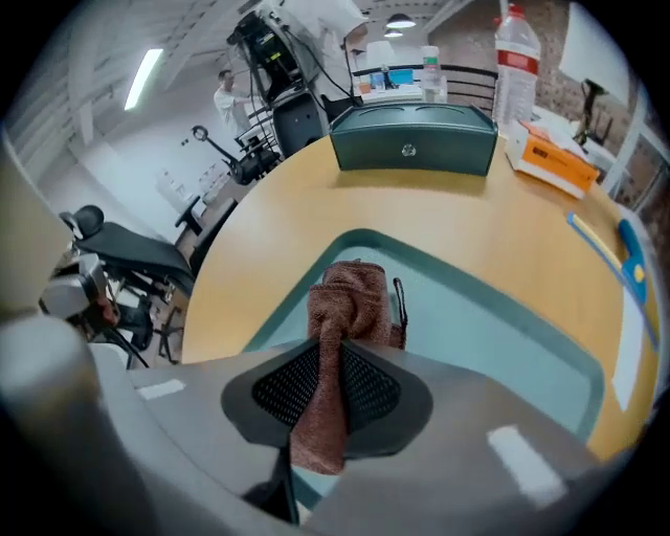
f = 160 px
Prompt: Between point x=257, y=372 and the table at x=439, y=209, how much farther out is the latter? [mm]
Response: 107 millimeters

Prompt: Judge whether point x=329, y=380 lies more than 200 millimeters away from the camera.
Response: no

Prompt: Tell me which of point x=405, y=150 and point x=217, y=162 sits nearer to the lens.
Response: point x=405, y=150

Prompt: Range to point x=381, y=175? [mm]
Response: 227 millimeters

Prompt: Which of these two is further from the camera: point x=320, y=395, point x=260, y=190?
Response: point x=260, y=190

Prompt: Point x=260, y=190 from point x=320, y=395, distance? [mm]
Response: 400 millimeters

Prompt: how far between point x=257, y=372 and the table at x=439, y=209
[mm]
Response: 224 millimeters

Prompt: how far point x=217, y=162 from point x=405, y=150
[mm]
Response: 4565 millimeters

